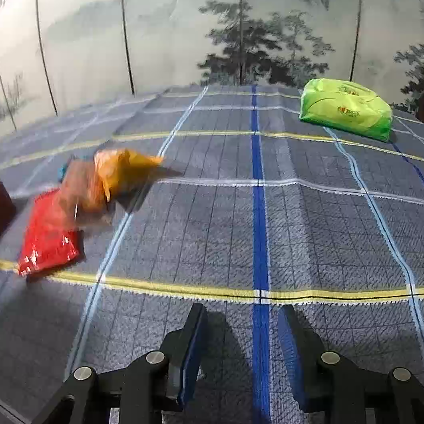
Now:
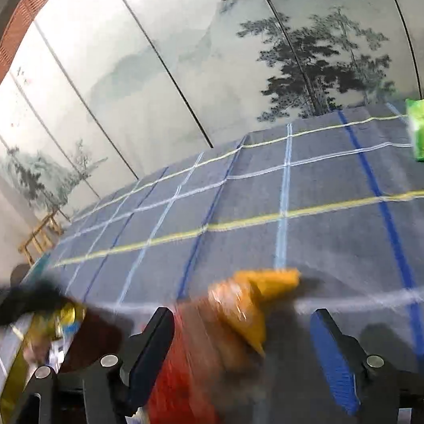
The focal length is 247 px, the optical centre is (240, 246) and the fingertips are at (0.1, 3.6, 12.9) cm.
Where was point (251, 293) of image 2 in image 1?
[121, 155]
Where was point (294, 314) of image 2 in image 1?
[156, 185]
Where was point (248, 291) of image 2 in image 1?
[120, 154]
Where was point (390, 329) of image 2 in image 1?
[232, 197]
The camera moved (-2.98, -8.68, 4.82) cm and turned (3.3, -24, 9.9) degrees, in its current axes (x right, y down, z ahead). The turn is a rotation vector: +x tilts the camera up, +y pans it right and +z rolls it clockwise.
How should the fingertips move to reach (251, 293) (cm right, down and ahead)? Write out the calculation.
Same point in image 1: (121, 155)
Lens distortion: too large to triangulate
Depth by eye ≈ 16.4 cm
Right of the camera = (x - centre x) * depth / focal length = (251 - 240) * 16.4 / 247 = 0.7 cm
Down from the camera = (y - centre y) * depth / focal length = (293 - 246) * 16.4 / 247 = 3.1 cm
Offset = (right, down, depth) - fingertips = (0.7, 3.1, 16.4) - (0.1, 3.6, 12.9) = (0.6, -0.5, 3.5) cm
Between the fingers? no
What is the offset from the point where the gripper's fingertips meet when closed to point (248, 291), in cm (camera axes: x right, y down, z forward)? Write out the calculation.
Same point in image 1: (120, 154)
Lens distortion: too large to triangulate
Depth by eye ≈ 16.4 cm
Right of the camera = (x - centre x) * depth / focal length = (248 - 240) * 16.4 / 247 = 0.5 cm
Down from the camera = (y - centre y) * depth / focal length = (291 - 246) * 16.4 / 247 = 3.0 cm
Offset = (right, down, depth) - fingertips = (0.5, 3.0, 16.4) - (0.1, 3.6, 12.9) = (0.4, -0.6, 3.5) cm
Between the fingers? no
